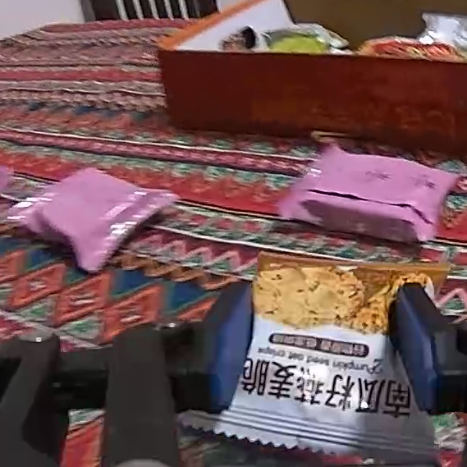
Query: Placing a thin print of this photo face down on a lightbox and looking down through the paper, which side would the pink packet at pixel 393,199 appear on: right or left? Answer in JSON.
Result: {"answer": "left"}
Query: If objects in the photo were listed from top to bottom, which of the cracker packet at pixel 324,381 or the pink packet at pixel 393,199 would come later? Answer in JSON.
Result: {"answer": "the cracker packet"}
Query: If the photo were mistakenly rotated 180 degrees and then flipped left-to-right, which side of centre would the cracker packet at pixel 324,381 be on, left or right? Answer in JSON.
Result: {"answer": "right"}
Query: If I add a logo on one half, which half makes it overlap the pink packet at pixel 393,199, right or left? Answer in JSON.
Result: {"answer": "right"}
